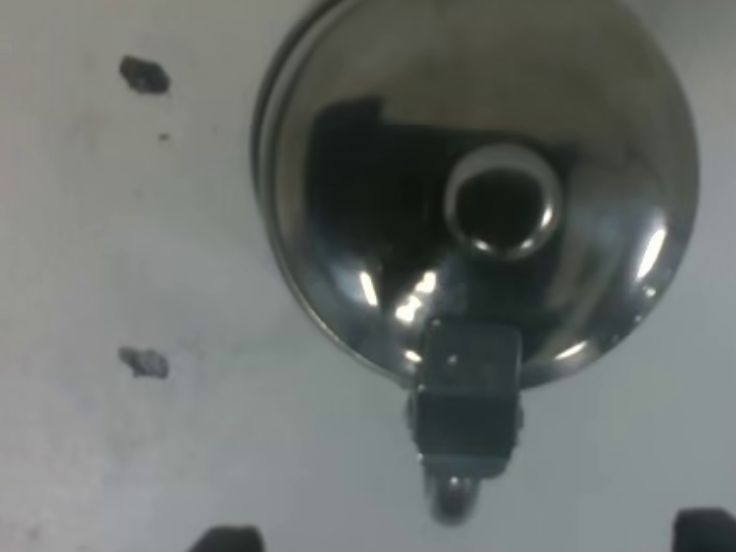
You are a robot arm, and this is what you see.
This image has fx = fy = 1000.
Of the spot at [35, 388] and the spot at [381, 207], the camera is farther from the spot at [35, 388].
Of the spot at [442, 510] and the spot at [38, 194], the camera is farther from the spot at [38, 194].
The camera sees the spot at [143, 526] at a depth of 27.2 cm.
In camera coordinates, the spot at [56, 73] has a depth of 25.2 cm.
